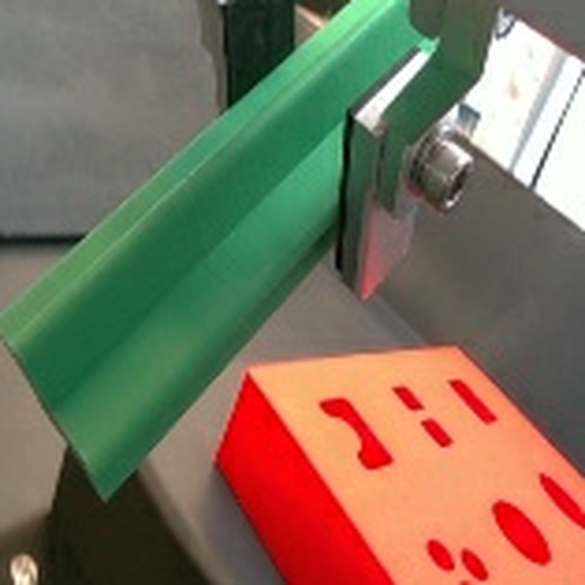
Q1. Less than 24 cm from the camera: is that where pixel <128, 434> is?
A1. Yes

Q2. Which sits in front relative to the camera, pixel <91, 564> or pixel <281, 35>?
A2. Pixel <281, 35>

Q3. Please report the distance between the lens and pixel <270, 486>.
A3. 29.3 cm

